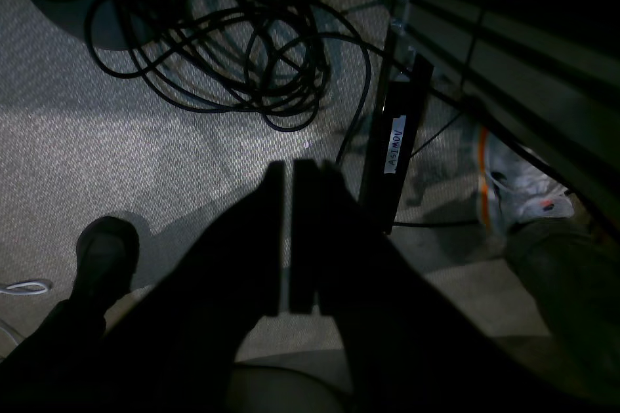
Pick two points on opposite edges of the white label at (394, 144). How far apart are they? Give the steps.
Actual size: about 10.1 cm
Edges: (389, 173), (400, 116)
Apparent size = sqrt((400 - 389)^2 + (173 - 116)^2) = 58 px
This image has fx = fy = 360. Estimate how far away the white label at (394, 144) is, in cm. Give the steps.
Distance = focal length * actual size / apparent size = 360 * 10.1 / 58 = 62.7 cm
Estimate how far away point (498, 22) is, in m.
0.270
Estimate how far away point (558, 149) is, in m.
0.208
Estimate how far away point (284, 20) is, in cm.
56.0
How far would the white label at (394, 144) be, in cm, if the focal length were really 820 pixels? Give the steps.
Distance = focal length * actual size / apparent size = 820 * 10.1 / 58 = 142.8 cm
